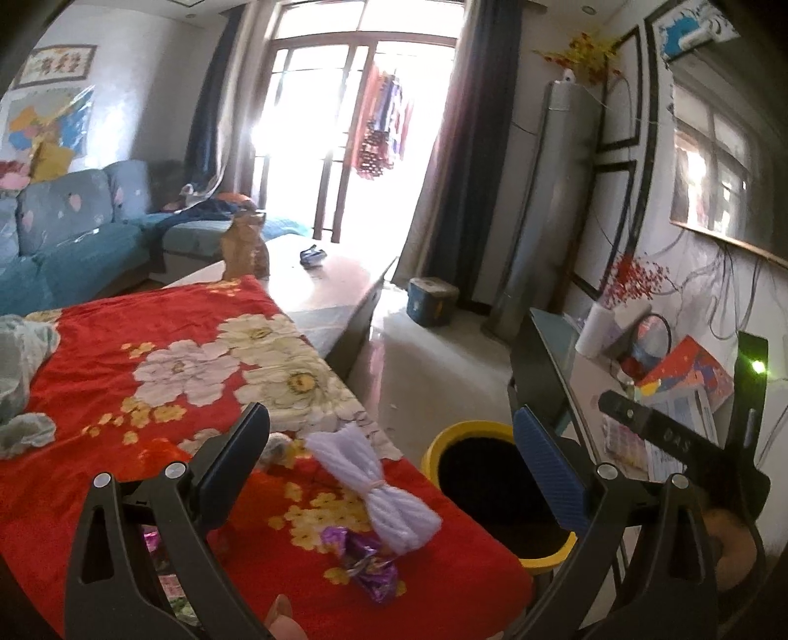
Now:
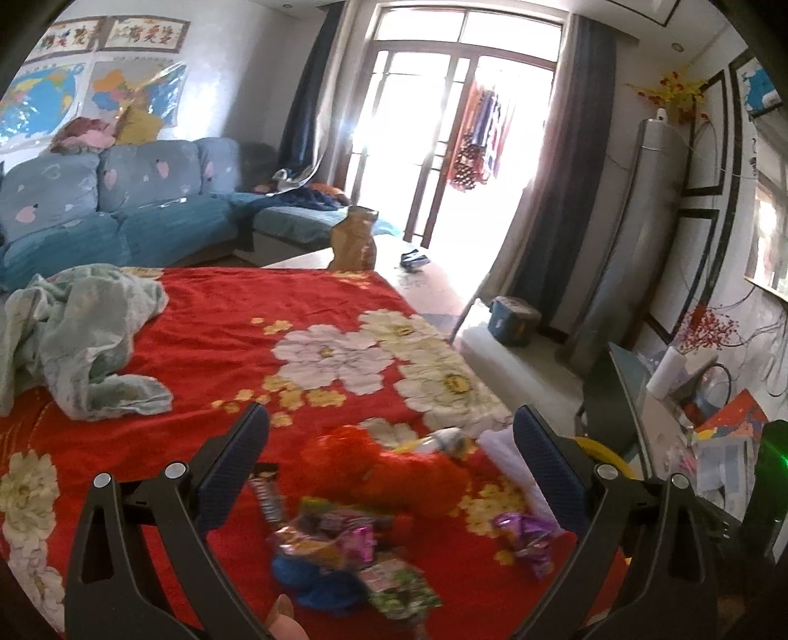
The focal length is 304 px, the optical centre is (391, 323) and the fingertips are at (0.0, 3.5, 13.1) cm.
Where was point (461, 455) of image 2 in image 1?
[283, 462]
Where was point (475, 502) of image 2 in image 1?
[304, 512]
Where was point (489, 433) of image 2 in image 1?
[317, 435]
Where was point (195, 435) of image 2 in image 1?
[69, 459]
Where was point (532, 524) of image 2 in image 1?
[361, 540]
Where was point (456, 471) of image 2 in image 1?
[263, 482]
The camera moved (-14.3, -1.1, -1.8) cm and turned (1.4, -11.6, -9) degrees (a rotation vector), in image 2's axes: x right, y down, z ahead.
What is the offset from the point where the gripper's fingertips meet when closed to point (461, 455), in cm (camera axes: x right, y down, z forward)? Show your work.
Same point in image 1: (283, 462)
Lens distortion: too large to triangulate
Depth ≈ 29.0 cm
Right of the camera ≈ 7.3 cm
Down from the camera ≈ 13.9 cm
Offset = (right, down, depth) − fingertips = (7.3, 13.9, 29.0) − (0.0, 3.5, 13.1) = (7.3, 10.4, 15.9) cm
Between the fingers? no
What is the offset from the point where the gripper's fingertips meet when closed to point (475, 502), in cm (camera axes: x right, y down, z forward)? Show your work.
Same point in image 1: (304, 512)
Lens distortion: too large to triangulate
Depth ≈ 25.8 cm
Right of the camera ≈ 8.4 cm
Down from the camera ≈ 18.0 cm
Offset = (right, down, depth) − fingertips = (8.4, 18.0, 25.8) − (0.0, 3.5, 13.1) = (8.4, 14.5, 12.7) cm
Between the fingers? no
